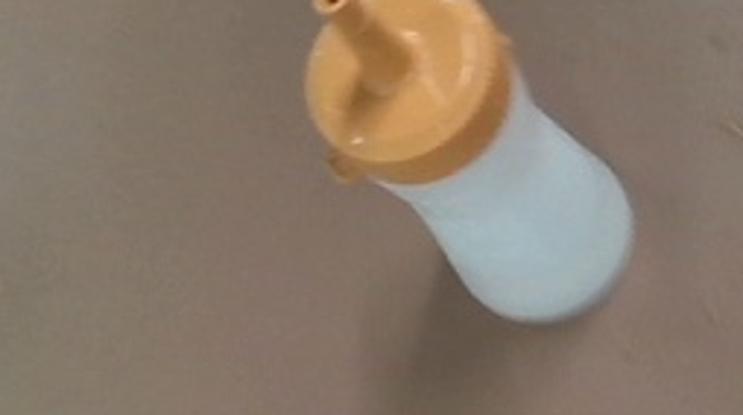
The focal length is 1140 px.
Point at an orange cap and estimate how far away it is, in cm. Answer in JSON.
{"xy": [413, 65], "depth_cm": 29.6}
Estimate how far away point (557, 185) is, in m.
0.36
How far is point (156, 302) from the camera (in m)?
0.49
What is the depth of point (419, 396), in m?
0.45
